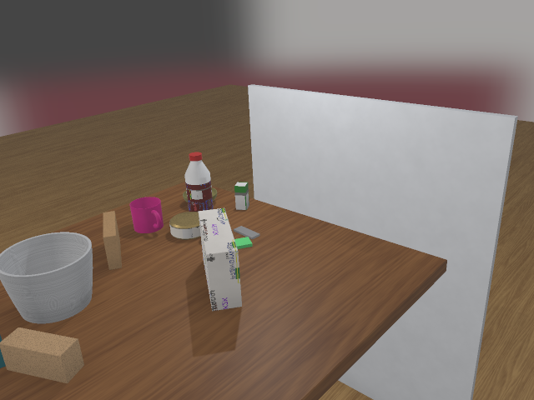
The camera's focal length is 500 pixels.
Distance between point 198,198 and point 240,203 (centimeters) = 12
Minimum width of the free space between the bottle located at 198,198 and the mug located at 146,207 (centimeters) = 6
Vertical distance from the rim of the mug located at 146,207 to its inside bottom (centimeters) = 6
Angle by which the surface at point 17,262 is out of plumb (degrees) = 8
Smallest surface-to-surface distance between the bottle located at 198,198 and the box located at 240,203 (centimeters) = 6
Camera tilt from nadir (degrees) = 67
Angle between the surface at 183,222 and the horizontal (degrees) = 1
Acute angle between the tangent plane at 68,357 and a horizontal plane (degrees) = 90
